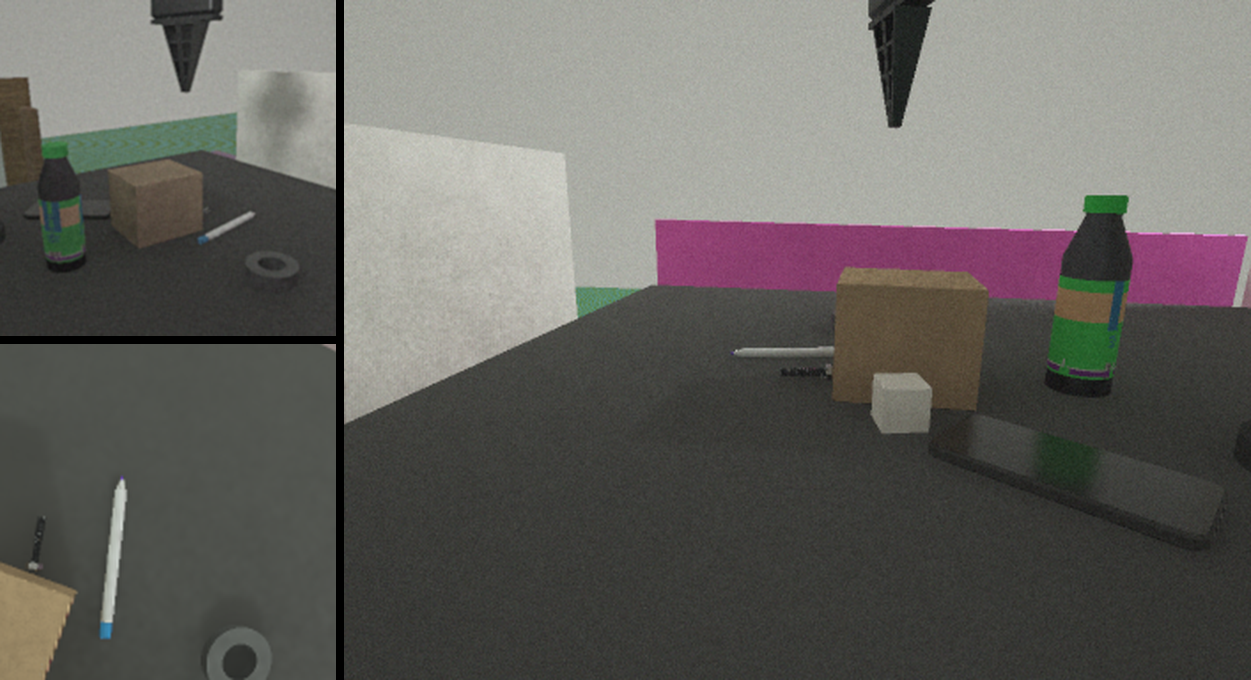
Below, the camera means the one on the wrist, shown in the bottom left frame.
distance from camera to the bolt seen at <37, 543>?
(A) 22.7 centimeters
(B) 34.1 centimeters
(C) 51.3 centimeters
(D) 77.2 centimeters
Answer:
B
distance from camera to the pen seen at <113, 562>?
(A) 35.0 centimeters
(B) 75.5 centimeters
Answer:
A
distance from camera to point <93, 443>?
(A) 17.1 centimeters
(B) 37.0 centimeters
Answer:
B
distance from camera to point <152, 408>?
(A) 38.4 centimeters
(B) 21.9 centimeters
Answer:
A
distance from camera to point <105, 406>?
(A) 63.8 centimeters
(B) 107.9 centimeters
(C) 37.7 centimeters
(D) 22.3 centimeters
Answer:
C
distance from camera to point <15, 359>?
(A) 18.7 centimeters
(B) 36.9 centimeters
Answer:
B
